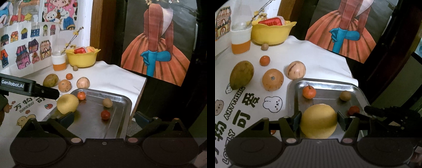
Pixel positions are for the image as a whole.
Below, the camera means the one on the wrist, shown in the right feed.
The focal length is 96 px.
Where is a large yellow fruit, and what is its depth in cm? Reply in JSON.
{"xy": [318, 120], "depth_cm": 11.9}
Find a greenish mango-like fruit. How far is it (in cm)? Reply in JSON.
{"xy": [241, 75], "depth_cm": 14.2}
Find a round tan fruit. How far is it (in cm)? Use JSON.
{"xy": [272, 79], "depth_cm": 17.3}
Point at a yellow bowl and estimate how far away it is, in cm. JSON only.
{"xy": [270, 34], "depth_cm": 27.2}
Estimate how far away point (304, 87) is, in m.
0.23
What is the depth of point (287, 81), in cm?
23.0
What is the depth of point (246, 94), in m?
0.16
